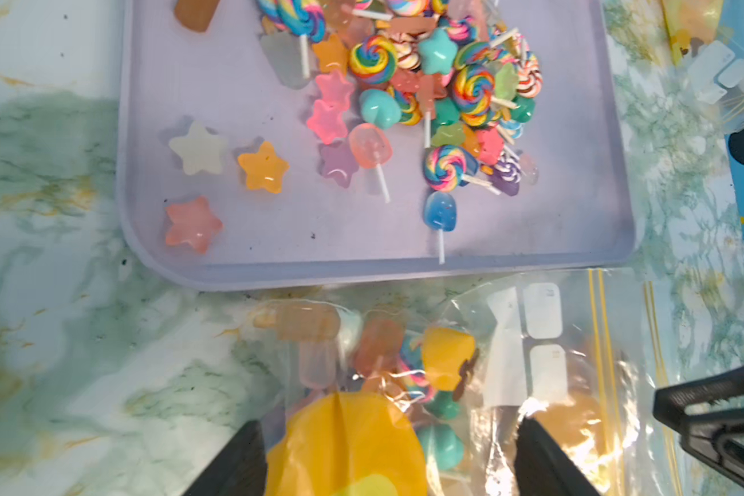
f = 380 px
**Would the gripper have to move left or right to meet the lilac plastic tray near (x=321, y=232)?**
left

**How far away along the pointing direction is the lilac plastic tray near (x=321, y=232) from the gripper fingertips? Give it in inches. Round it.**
4

